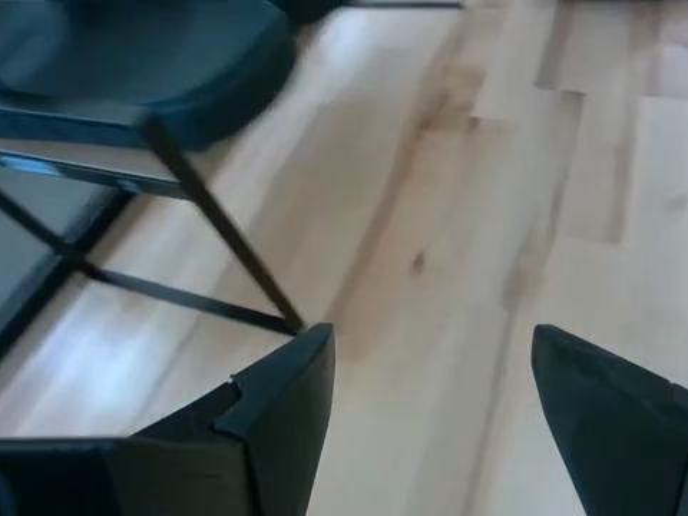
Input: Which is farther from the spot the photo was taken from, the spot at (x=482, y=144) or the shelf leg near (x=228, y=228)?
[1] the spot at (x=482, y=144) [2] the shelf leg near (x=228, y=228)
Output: 1
